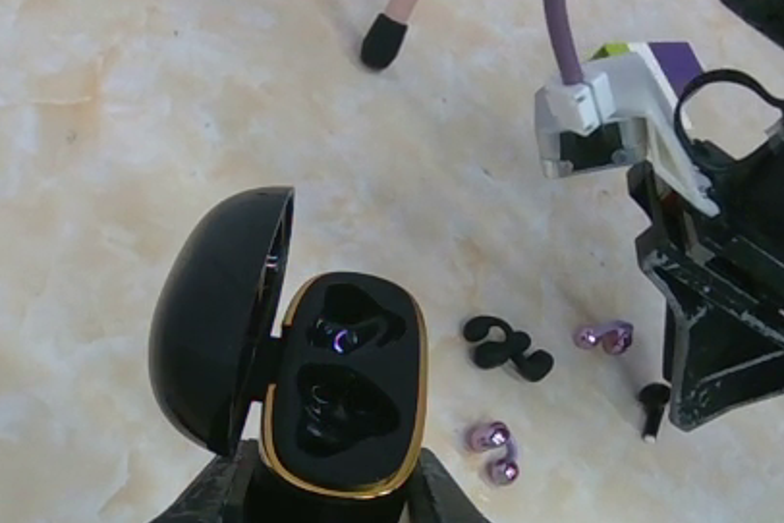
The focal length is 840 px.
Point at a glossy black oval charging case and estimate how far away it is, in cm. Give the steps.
Position in the image: (333, 375)
Opposite edges: (200, 224), (399, 518)
Size in pixels = sqrt((399 - 200)^2 + (518 - 224)^2) = 355 px
Physical size: about 4.9 cm
Distance from the camera = focal length * physical size / size in pixels = 840 * 4.9 / 355 = 11.6 cm
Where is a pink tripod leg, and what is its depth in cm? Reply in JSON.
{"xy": [383, 41], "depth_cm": 44.4}
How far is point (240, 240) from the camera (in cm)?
11.5
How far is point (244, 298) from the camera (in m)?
0.109
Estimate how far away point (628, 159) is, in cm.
32.5
